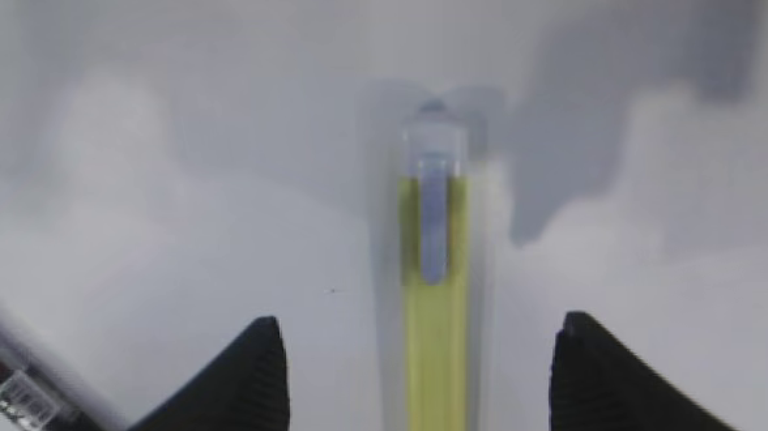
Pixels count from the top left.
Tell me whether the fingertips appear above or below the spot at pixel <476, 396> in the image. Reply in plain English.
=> The fingertips appear above the spot at pixel <476, 396> in the image.
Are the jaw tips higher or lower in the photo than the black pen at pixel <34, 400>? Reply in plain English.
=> The jaw tips are higher in the photo.
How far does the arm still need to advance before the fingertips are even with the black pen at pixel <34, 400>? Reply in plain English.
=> 3.5 cm along the approach axis.
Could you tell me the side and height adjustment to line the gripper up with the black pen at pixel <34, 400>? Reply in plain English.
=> 9.8 cm to the left and 4.4 cm down, then it's aligned.
